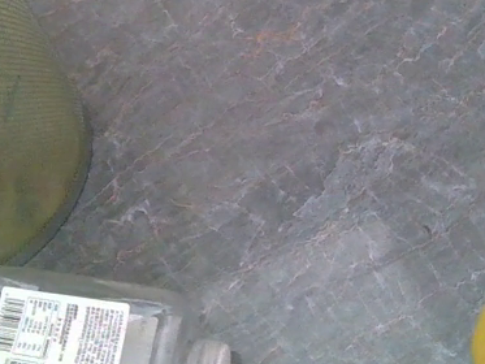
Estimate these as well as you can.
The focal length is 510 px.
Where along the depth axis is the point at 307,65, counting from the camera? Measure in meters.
~0.413 m
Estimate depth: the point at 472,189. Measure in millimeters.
~356 mm
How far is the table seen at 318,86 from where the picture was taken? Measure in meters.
~0.403 m
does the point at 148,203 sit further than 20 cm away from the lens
yes
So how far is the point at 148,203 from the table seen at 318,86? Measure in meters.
~0.161 m
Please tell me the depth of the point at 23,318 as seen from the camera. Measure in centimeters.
~30.4 cm
